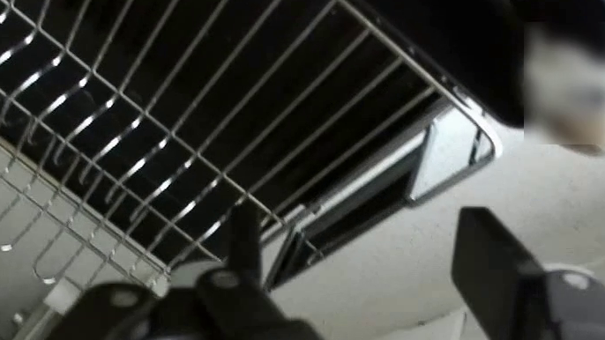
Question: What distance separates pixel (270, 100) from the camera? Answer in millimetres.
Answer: Pixel (270, 100) sits about 435 mm away.

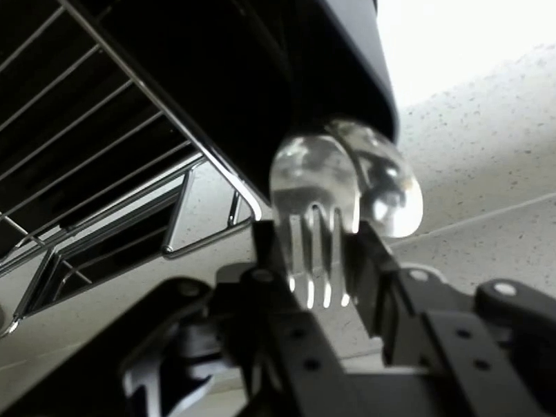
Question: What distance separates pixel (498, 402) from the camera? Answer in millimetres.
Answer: Pixel (498, 402) sits about 81 mm away.

